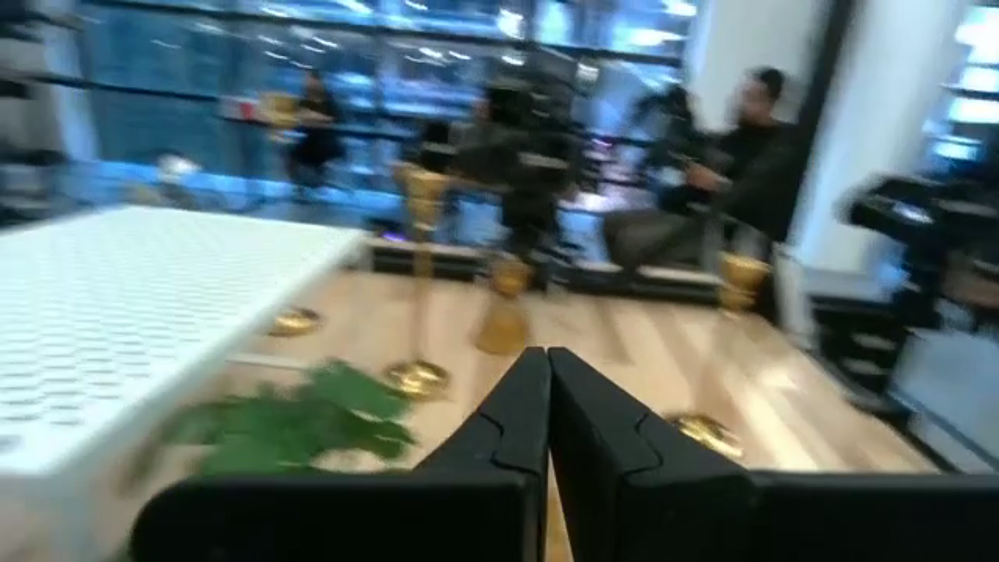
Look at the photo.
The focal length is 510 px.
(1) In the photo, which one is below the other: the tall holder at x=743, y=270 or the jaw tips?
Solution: the jaw tips
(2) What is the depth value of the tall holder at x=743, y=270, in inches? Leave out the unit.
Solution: 14.9
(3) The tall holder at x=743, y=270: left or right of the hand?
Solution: right
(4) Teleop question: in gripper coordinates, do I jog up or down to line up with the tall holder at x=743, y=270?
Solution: down
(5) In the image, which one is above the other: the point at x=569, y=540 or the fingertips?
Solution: the fingertips
